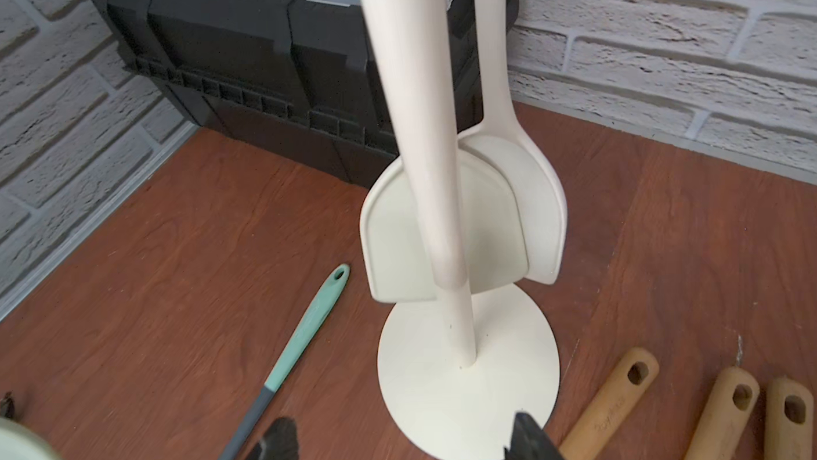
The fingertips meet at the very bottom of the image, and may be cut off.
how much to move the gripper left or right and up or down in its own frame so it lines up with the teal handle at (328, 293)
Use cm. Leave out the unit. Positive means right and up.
[-7.0, -12.8]
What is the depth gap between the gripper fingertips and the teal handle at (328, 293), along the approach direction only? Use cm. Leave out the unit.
22.4
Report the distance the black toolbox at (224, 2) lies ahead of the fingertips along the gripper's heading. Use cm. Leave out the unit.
30.8
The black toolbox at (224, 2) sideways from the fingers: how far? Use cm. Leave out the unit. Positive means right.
-15.5
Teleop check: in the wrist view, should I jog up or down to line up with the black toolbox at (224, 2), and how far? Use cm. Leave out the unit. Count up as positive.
9.0
